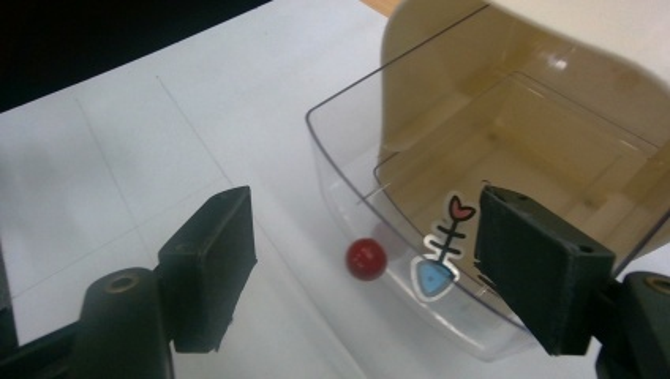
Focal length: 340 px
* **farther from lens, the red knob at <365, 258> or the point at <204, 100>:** The point at <204, 100>.
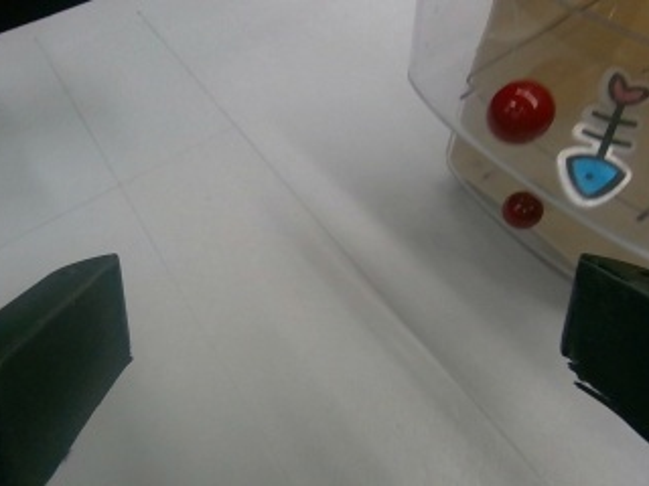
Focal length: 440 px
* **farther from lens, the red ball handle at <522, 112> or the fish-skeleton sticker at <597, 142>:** The fish-skeleton sticker.
